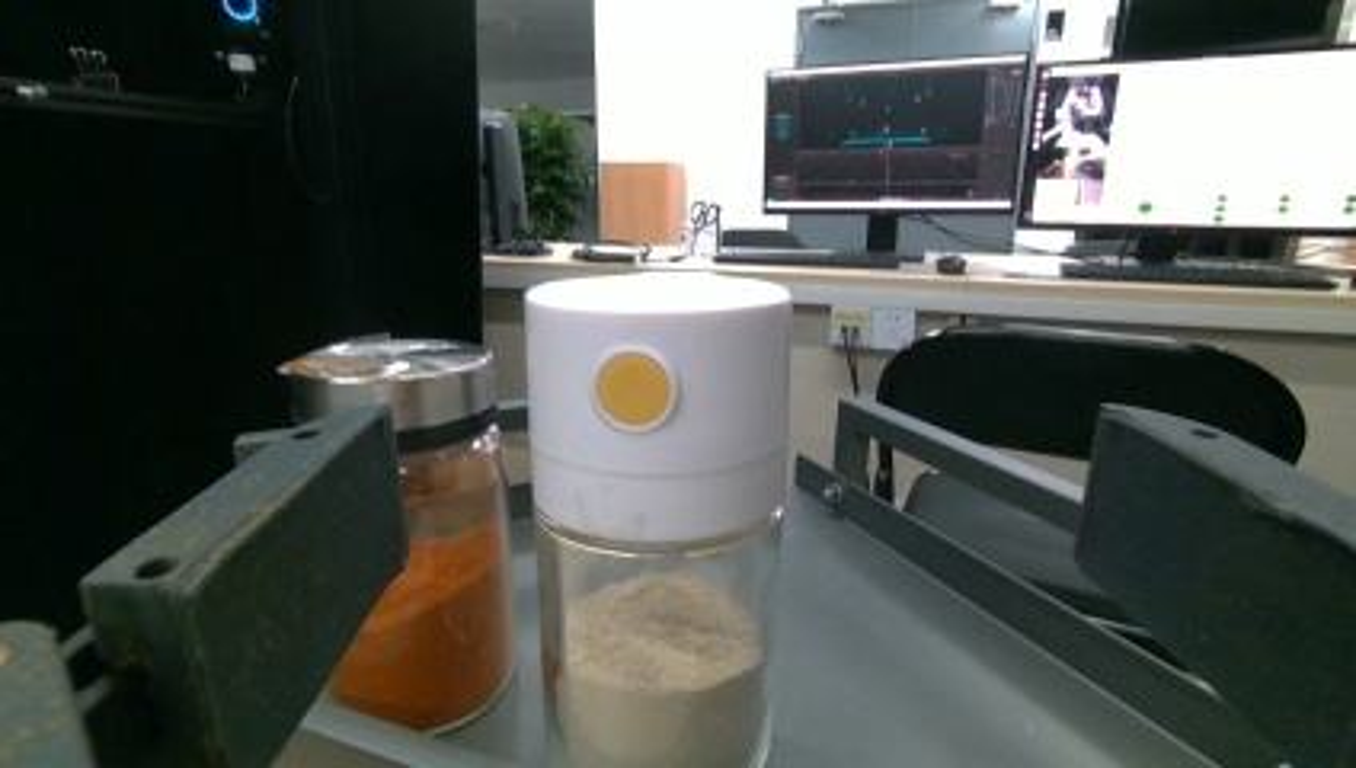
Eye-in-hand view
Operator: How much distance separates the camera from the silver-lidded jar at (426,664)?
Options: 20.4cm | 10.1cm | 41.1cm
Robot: 20.4cm
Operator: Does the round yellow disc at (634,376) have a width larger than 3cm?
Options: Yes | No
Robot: No
